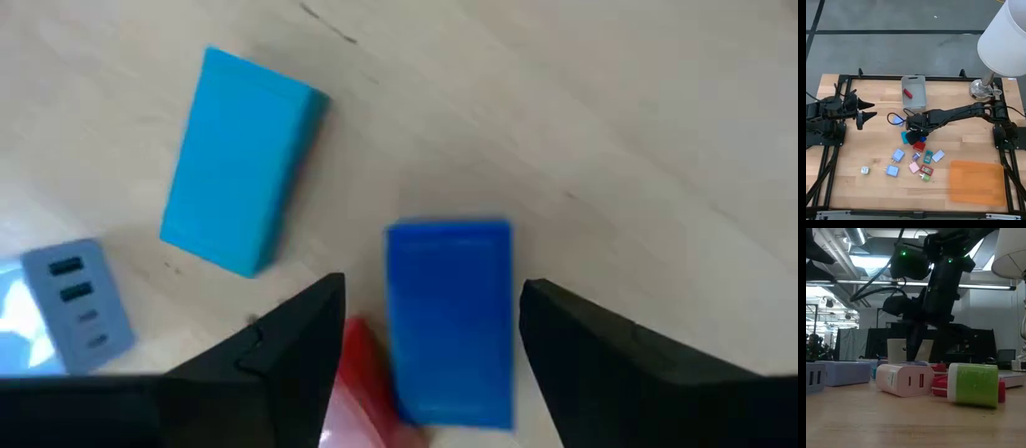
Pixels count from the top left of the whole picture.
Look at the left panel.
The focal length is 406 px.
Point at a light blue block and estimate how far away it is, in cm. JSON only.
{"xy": [239, 163], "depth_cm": 11.2}
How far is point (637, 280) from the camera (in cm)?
11.3
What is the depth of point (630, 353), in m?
0.064
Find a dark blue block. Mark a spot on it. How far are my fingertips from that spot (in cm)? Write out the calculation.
Where the fingertips would meet: pixel (436, 289), depth ~ 10.9 cm
Dark blue block: pixel (450, 325), depth ~ 10.5 cm
Forward = object depth - fingertip depth = 10.5 - 10.9 = -0.4 cm
Right of the fingertips ~ 0.3 cm
Down from the fingertips ~ 0.8 cm
Total distance = sqrt(forward**2 + right**2 + down**2) = sqrt((-0.4)**2 + 0.3**2 + 0.8**2) = 0.9 cm
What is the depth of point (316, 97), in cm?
11.2
